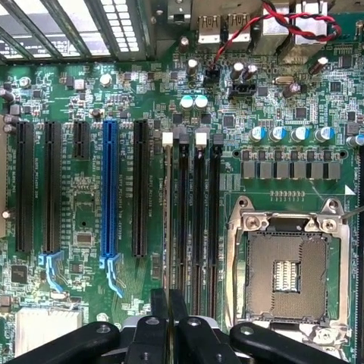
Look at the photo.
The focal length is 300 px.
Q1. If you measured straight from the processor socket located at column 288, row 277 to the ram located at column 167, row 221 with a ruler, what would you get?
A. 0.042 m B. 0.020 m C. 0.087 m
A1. C.

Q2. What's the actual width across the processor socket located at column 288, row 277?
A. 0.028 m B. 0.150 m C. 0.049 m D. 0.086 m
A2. C.

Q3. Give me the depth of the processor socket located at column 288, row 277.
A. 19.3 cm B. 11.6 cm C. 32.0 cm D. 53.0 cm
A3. A.

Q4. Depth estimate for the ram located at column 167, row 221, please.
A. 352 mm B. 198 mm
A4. B.

